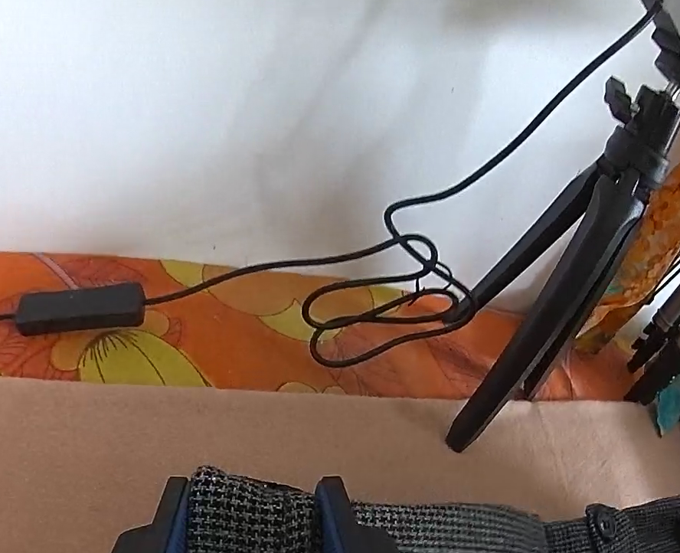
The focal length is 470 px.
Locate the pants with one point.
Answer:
[469,547]

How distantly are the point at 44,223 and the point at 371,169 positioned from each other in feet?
0.605

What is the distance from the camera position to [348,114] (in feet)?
0.762

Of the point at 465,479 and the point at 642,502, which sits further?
the point at 642,502

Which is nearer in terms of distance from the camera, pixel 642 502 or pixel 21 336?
pixel 21 336

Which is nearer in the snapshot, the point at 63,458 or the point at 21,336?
the point at 63,458

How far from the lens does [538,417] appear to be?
0.880 ft

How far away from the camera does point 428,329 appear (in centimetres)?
29.3

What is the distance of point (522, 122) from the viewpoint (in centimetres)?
25.0

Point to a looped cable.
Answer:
(381, 319)

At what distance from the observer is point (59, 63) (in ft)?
0.580

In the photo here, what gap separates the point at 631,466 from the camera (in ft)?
0.885

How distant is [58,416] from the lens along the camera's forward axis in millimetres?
165

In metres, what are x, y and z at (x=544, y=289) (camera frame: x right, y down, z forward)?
(0.097, 0.003, 0.208)

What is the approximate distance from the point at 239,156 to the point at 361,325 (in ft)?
0.383

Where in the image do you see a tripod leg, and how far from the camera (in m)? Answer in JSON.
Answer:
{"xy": [518, 359], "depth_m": 0.212}

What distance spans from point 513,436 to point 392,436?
8.3cm

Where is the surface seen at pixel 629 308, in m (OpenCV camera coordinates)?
(0.230, 0.013, 0.321)

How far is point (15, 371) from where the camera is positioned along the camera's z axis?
176 mm

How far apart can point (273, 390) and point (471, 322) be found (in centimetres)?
16.1
